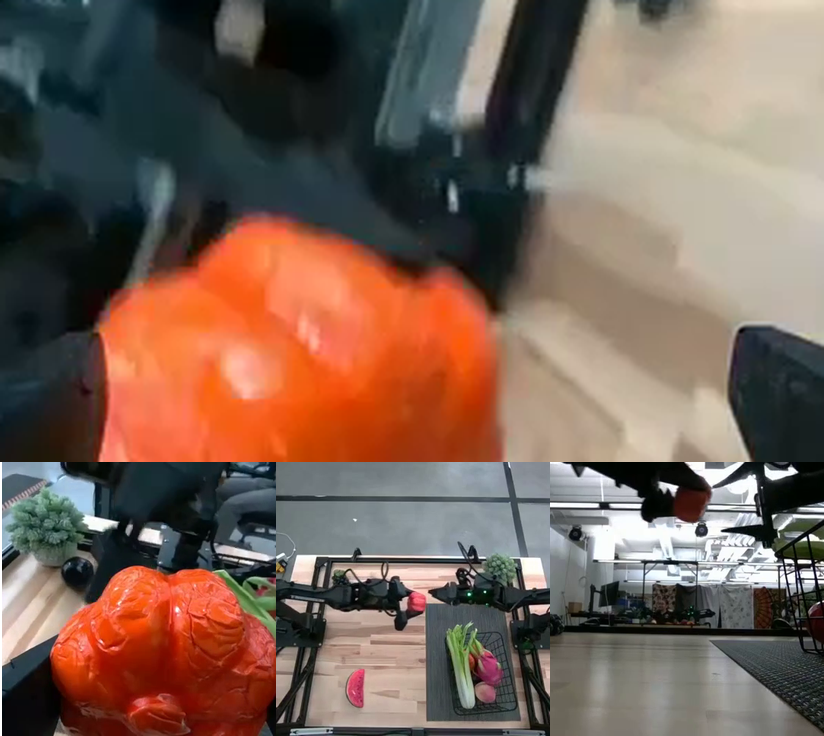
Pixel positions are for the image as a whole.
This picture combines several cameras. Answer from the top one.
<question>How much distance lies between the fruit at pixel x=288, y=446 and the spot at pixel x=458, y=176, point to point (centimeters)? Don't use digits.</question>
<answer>Fifty-two centimetres</answer>
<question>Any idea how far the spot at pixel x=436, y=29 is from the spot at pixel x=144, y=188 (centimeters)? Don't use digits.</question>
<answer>Three hundred twenty-seven centimetres</answer>
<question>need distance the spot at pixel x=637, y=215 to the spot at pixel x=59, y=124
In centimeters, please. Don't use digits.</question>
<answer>Thirty-seven centimetres</answer>
